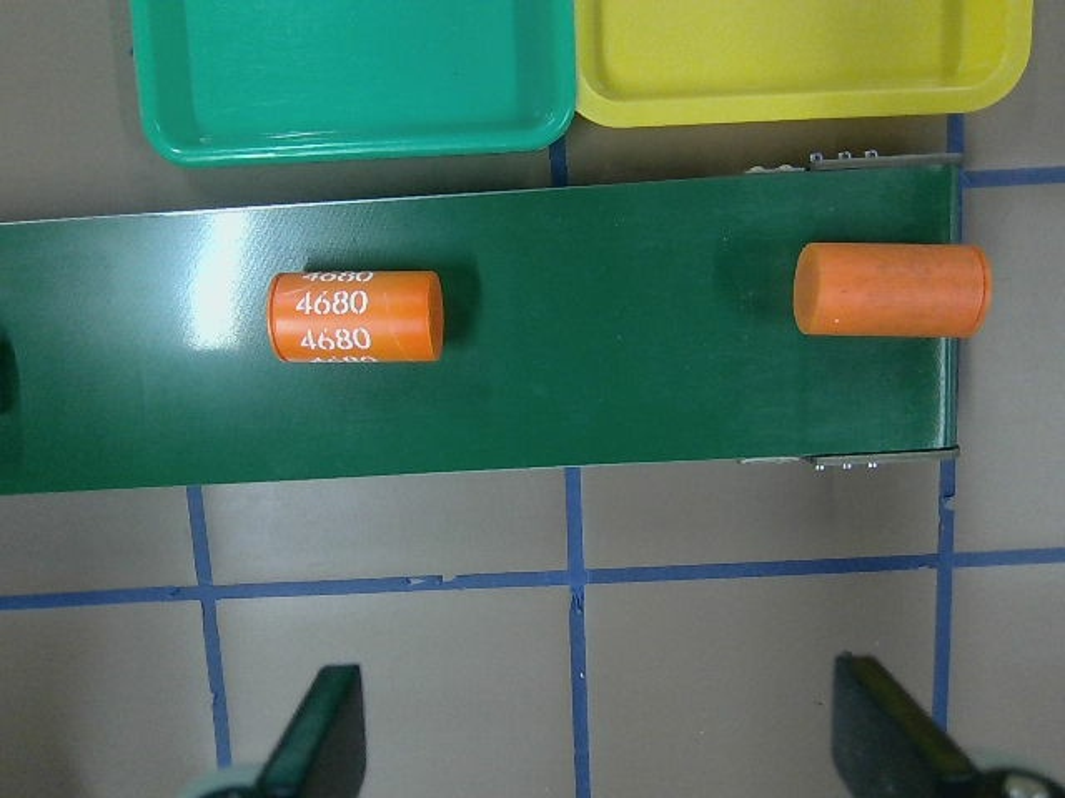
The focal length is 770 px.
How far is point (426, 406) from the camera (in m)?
0.423
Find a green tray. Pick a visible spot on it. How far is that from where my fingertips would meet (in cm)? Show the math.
Where the fingertips would meet: at (592, 677), depth ~ 16.0 cm
Green tray: at (623, 331), depth ~ 41.4 cm
Ahead = object depth - fingertip depth = 41.4 - 16.0 = 25.4 cm
Right of the fingertips ~ 3.5 cm
Down from the fingertips ~ -9.4 cm
Total distance = sqrt(ahead**2 + right**2 + down**2) = sqrt(25.4**2 + 3.5**2 + (-9.4)**2) = 27.3 cm
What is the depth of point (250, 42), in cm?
45.7
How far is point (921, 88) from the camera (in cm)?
42.9
